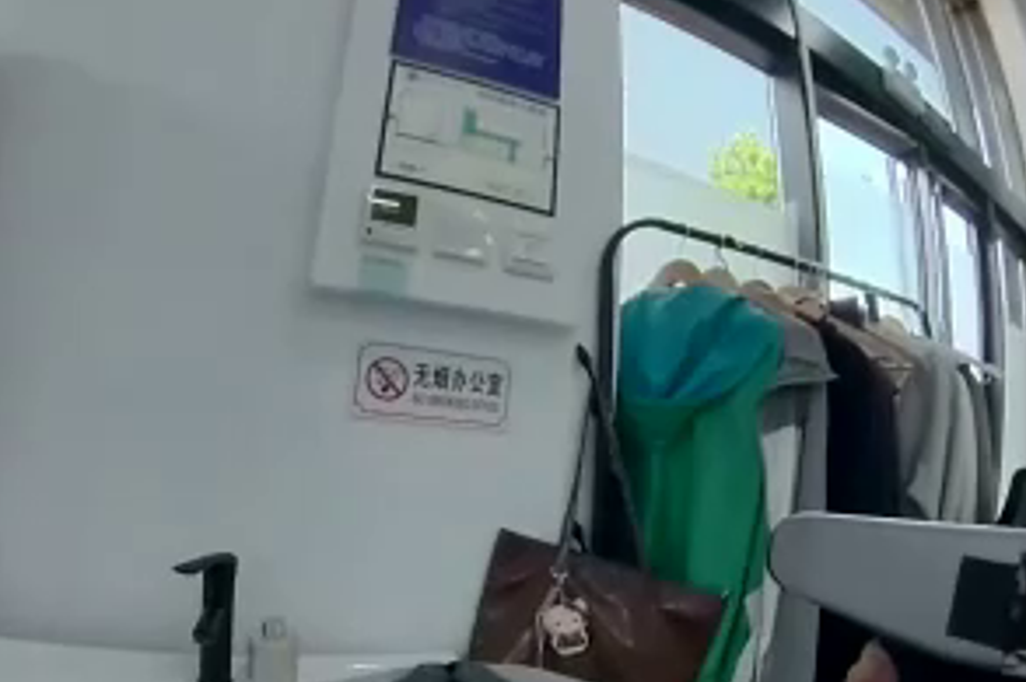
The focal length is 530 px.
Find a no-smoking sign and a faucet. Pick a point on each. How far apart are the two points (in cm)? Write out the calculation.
No-smoking sign: at (414, 386), depth ≈ 80.7 cm
Faucet: at (218, 571), depth ≈ 61.9 cm
Offset in the image plane ≈ 33.8 cm
Depth offset = 80.7 - 61.9 = 18.8 cm
Total distance = sqrt(offset in the image plane^2 + depth offset^2) = sqrt(33.8^2 + 18.8^2) = 38.7 cm
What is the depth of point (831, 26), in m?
1.578
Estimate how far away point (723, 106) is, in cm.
151.2
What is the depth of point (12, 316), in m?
0.623
